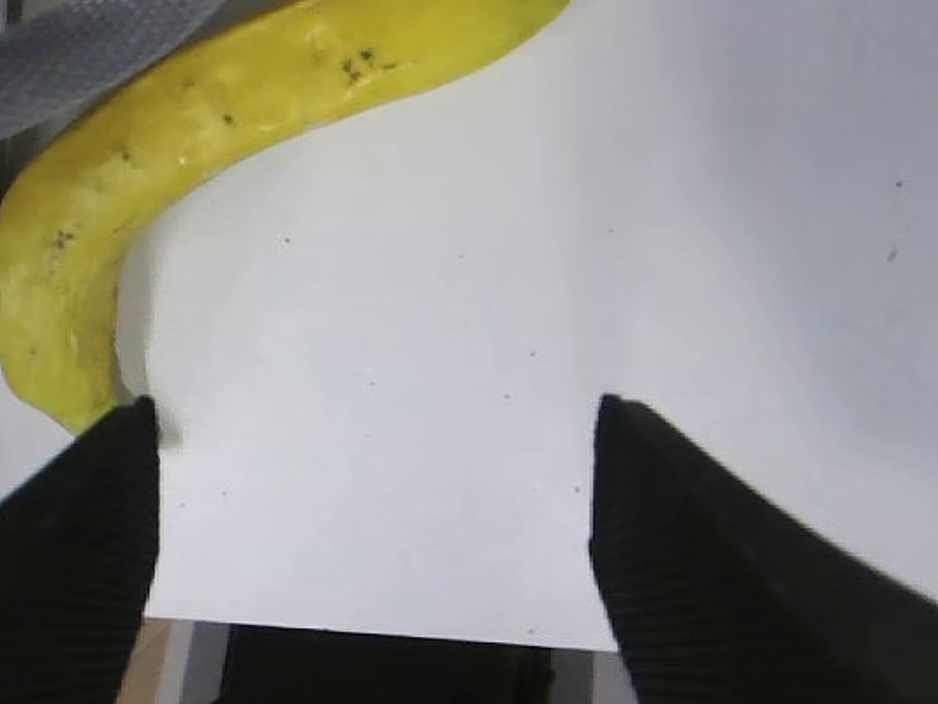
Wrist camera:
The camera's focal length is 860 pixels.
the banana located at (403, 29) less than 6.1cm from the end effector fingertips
Nope.
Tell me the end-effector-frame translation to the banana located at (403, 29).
Right 1.1cm, up 4.1cm and forward 11.8cm.
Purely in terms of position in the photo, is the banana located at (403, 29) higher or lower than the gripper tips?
Higher.
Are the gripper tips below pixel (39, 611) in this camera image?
Nope.
